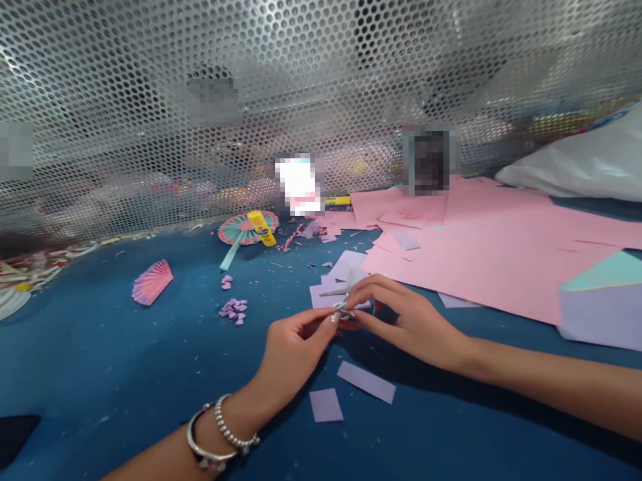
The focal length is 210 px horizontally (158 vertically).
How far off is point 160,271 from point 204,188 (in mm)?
252

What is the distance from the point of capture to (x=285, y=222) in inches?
18.36

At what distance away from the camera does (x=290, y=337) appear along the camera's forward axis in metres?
0.21

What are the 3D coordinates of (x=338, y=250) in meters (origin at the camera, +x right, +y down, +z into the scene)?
(0.029, 0.024, 0.381)

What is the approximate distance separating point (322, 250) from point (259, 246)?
5.15 inches

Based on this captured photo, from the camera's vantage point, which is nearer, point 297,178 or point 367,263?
point 367,263

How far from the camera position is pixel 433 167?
45.9cm

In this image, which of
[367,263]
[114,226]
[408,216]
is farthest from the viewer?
[114,226]

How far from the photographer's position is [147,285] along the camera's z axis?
13.36 inches

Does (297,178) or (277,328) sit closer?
(277,328)

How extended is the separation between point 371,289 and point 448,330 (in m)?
0.08

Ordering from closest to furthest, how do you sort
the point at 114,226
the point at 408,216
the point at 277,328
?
the point at 277,328, the point at 408,216, the point at 114,226

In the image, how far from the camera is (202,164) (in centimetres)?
38.5

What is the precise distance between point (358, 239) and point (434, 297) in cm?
16.5

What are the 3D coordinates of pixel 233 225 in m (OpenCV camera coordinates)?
(-0.204, -0.045, 0.463)

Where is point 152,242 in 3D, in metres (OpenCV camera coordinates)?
(-0.422, 0.007, 0.467)

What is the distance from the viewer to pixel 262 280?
341mm

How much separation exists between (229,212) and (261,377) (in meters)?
0.45

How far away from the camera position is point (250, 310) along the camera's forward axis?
297 millimetres

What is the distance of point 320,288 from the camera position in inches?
12.50

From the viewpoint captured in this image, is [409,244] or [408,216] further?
[408,216]

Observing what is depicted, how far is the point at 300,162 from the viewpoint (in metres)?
0.45

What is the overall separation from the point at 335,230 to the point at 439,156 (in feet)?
0.94
